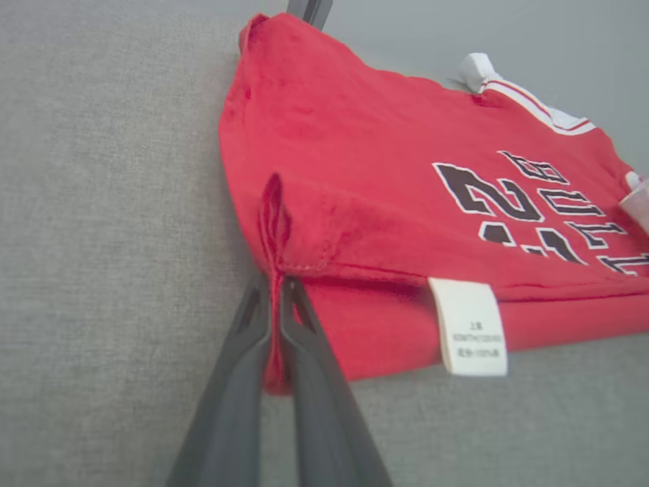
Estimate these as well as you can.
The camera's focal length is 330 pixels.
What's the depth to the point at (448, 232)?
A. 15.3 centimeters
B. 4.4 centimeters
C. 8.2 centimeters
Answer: A. 15.3 centimeters
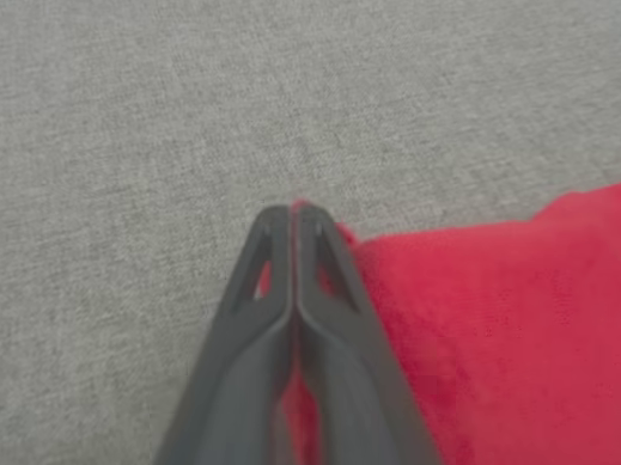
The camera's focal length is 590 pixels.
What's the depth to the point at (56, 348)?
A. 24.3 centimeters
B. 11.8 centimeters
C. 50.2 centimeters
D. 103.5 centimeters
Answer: B. 11.8 centimeters
